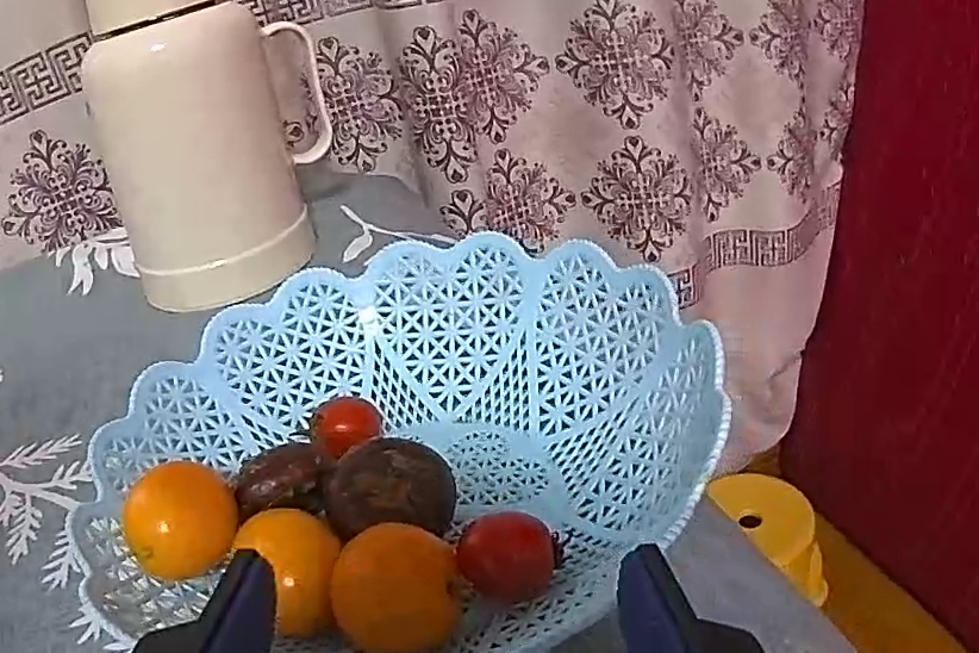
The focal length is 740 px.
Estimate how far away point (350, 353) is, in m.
0.314
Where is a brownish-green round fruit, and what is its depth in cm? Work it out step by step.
Location: (391, 477)
Opposite edges: (327, 490), (455, 484)
Size in pixels = √((455 - 327)² + (490 - 484)²) = 128 px
Actual size ≈ 4.2 cm
Distance = focal length · actual size / size in pixels = 740 · 4.2 / 128 = 24.3 cm
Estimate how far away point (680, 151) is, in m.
0.768
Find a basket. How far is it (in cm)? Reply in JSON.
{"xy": [556, 374], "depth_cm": 28.3}
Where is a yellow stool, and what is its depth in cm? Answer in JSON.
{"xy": [774, 514], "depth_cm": 96.3}
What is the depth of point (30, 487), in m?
0.310
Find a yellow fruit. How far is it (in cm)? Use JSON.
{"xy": [179, 514], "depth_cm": 21.2}
